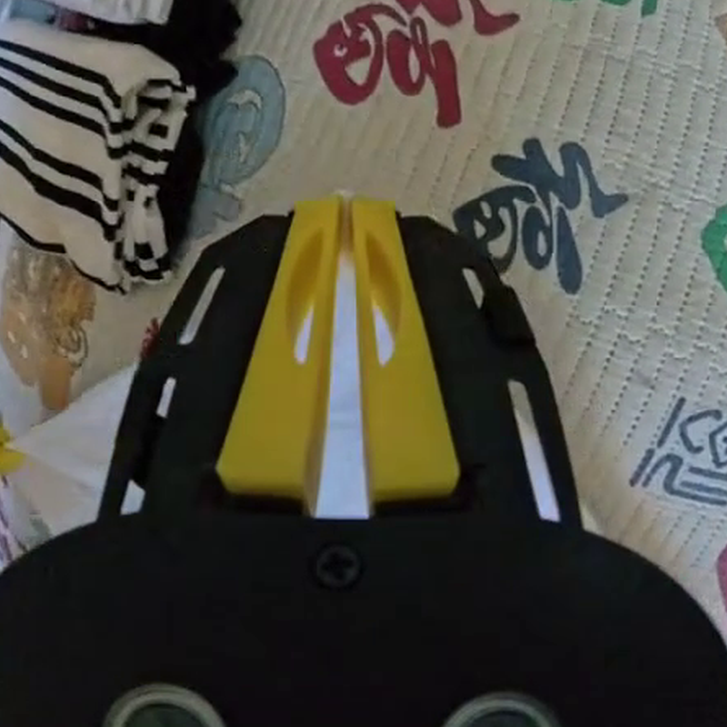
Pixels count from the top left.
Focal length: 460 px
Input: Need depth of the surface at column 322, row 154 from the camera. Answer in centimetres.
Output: Roughly 23.5cm.
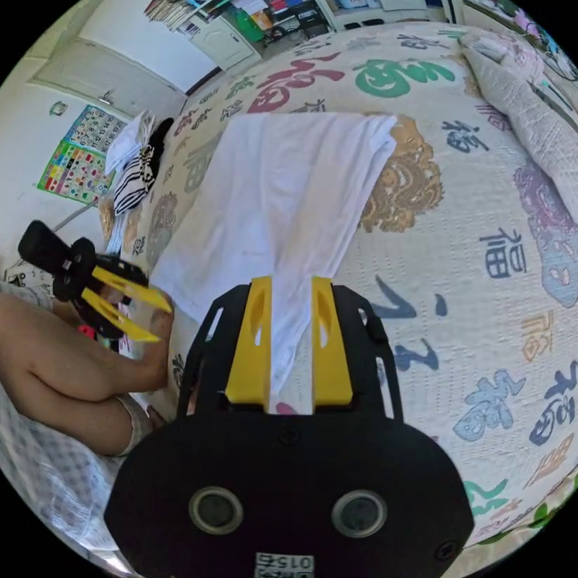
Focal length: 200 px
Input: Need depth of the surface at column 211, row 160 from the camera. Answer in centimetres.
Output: Roughly 30.5cm.
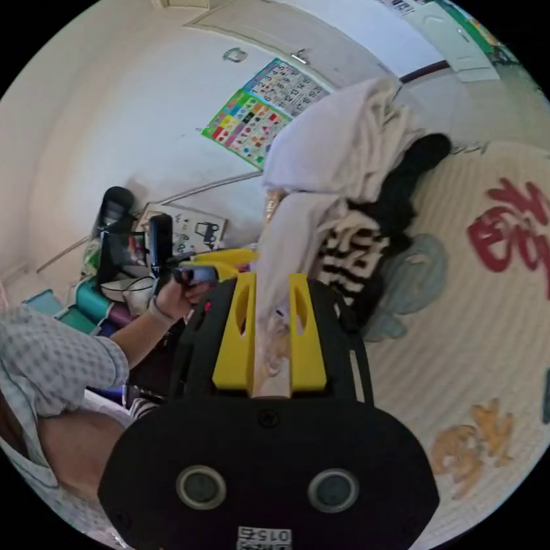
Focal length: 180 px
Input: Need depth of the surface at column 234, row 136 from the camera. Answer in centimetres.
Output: Roughly 105.7cm.
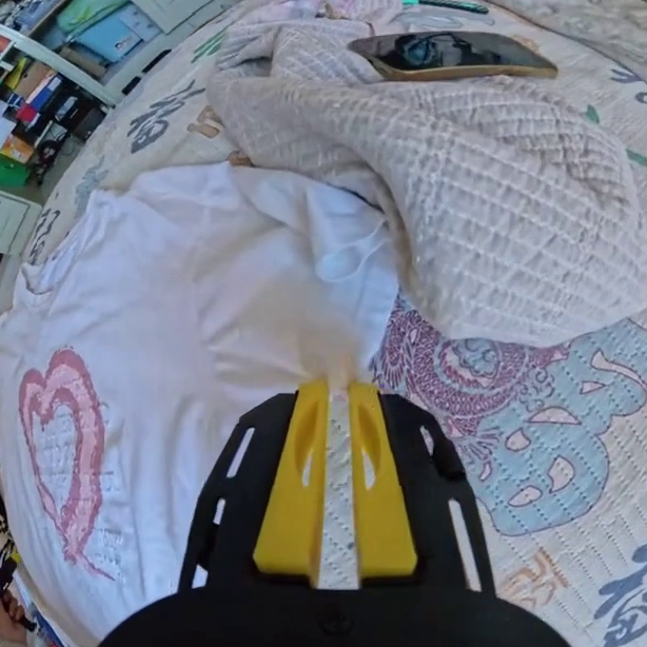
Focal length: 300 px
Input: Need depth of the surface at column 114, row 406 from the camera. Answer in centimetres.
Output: Roughly 20.9cm.
